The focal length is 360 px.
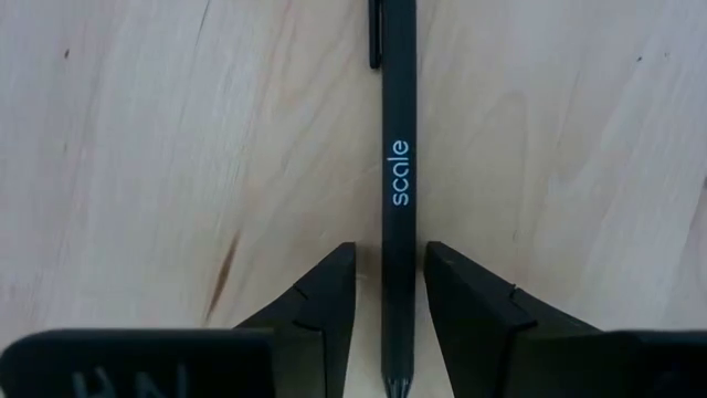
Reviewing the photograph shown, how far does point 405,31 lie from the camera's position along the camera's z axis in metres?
0.095

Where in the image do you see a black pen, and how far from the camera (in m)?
[399, 166], 0.096 m

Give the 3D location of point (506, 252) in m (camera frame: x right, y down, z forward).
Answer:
(0.042, 0.014, 0.101)

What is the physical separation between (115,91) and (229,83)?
0.106 ft

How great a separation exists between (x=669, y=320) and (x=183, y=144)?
0.147 m

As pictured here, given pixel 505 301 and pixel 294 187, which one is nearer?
pixel 505 301

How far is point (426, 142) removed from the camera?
99mm

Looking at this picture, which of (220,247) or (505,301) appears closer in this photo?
(505,301)

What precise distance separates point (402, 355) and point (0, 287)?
117 mm

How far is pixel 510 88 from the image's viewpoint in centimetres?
9.8

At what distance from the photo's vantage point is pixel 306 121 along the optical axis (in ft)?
0.326

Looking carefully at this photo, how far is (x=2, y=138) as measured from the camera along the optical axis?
0.100m

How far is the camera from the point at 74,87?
0.326 ft

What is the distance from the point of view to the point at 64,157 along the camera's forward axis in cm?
10.0

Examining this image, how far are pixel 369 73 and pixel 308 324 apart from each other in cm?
6.9

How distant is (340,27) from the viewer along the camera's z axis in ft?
0.321

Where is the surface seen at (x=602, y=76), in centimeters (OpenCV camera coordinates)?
(6.8, -3.5, 9.8)
